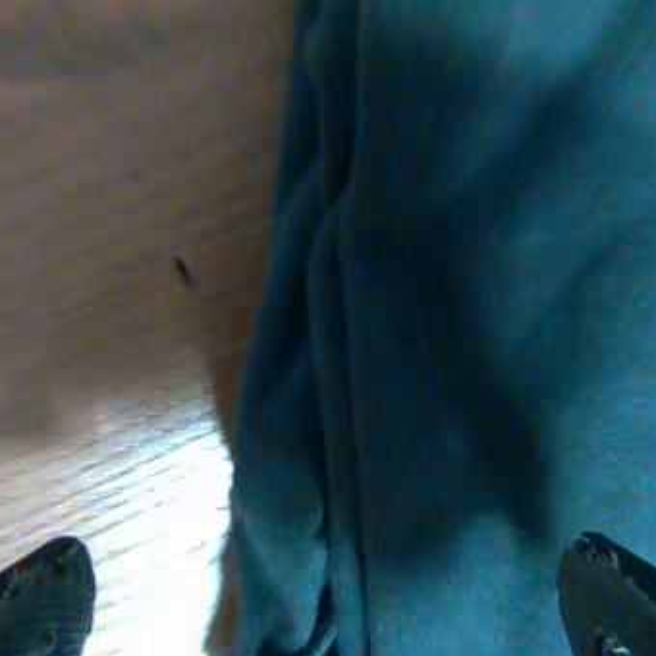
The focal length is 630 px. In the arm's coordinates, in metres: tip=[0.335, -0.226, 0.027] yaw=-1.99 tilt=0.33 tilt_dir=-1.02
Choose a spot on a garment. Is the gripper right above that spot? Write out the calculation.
Garment: at (601, 332)
Going straight down, the gripper lands at: (305, 521)
Error right in the picture ≈ 0.056 m
Error up in the picture ≈ 0.032 m
Picture right, in the arm's axes = (cos(yaw), sin(yaw)) = (cos(-1.99), sin(-1.99)) = (-0.407, -0.913)
Picture up, in the arm's axes = (-sin(yaw), cos(yaw)) = (0.913, -0.407)
Move = error right · picture right + error up · picture up = 0.056 · (-0.407, -0.913) + 0.032 · (0.913, -0.407) = (0.006, -0.064) m
New position = tip + move = (0.335, -0.226) + (0.006, -0.064) = (0.341, -0.290) m
Length of the move = √(0.006² + (-0.064)²) = 0.064 m
Lined up (within 0.02 m)? 0.064 ≥ 0.02, so no
